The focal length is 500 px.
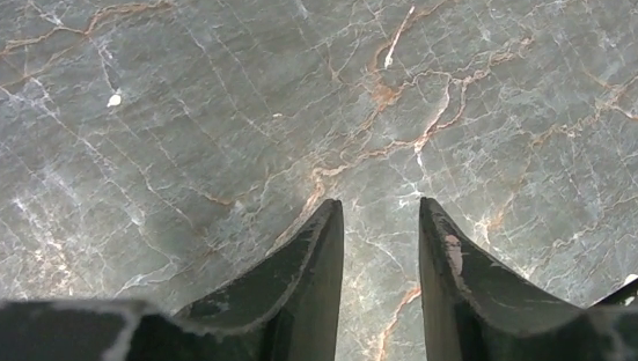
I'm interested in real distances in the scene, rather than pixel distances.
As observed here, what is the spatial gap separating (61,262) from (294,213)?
0.081 m

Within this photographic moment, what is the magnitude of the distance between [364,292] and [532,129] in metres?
0.117

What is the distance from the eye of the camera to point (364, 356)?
211mm

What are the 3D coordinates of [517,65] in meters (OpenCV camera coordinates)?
(0.100, -0.058, 0.239)

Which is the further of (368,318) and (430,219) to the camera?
(368,318)

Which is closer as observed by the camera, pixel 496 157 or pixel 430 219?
pixel 430 219

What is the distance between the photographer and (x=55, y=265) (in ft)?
0.596

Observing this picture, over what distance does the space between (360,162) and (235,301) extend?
13.9cm

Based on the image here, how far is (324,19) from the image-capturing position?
0.693ft

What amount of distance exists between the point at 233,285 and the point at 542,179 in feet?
0.650

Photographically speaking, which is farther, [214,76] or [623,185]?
[623,185]

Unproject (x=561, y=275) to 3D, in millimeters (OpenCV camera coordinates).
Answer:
(122, 49, 242)

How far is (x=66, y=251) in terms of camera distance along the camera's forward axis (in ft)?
0.600

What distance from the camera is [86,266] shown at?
7.26 inches

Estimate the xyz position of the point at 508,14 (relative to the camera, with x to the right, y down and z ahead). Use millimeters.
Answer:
(96, -84, 239)

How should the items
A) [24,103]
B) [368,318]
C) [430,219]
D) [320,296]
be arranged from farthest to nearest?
[368,318] → [24,103] → [430,219] → [320,296]

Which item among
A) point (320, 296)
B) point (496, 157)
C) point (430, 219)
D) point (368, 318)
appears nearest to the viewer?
point (320, 296)

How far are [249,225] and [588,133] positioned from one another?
183 millimetres

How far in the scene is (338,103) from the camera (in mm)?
212

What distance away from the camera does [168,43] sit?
19.4 cm

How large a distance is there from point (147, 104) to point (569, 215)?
204mm

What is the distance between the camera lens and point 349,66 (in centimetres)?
21.4

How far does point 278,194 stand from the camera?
8.01 inches
